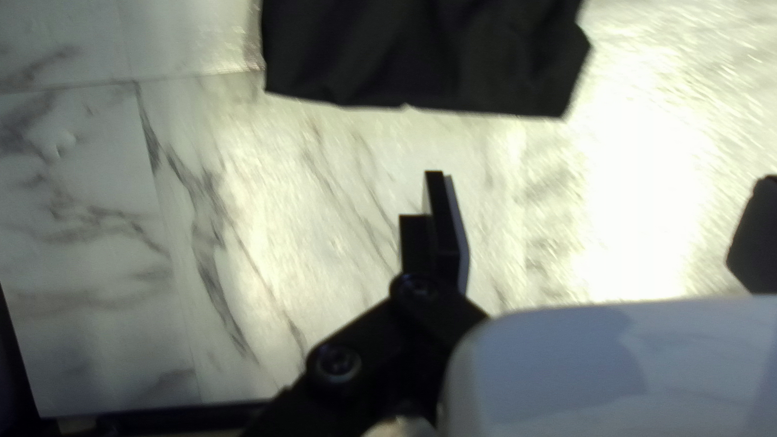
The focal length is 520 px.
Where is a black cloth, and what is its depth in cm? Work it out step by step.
Pixel: (420, 16)
Endpoints: (261, 23), (575, 23)
Span in the image = 575 - 261 = 314 px
Real span: about 22.5 cm
Depth = focal length * real span / span in the image = 520 * 22.5 / 314 = 37.3 cm
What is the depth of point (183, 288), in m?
0.457
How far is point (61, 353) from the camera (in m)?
0.473
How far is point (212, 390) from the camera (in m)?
0.486
